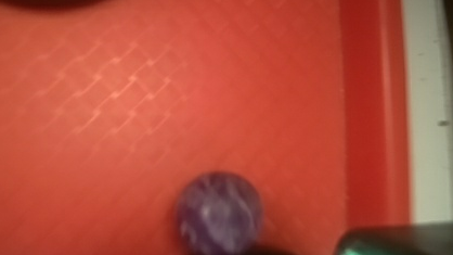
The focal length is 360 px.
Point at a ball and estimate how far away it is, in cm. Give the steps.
Pixel: (218, 213)
Opposite edges: (177, 215), (262, 215)
Size in the image = 262 - 177 = 85 px
Real size ≈ 2.4 cm
Depth = focal length * real size / size in the image = 360 * 2.4 / 85 = 10.2 cm
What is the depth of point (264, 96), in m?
0.131
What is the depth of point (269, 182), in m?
0.129
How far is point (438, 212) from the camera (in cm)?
15.0
